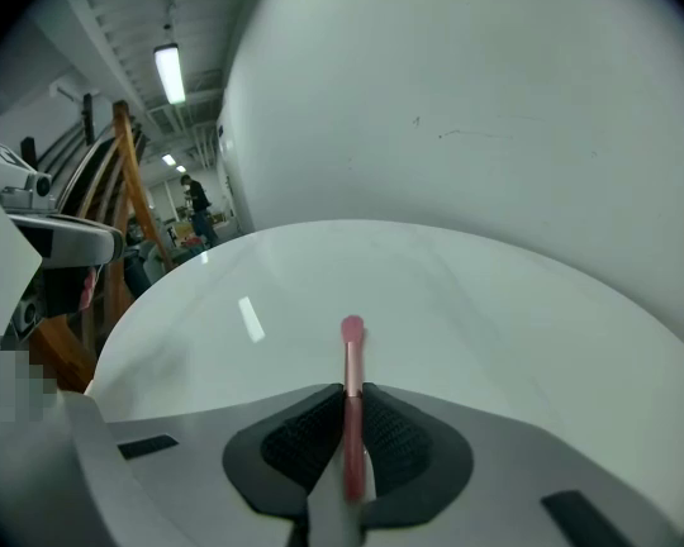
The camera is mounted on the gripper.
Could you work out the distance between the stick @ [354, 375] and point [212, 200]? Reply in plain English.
About 5.302 m apart.
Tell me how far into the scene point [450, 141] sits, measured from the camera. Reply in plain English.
I'd estimate 0.305 m.
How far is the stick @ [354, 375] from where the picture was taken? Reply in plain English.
Around 0.115 m.
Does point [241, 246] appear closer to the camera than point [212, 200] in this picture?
Yes
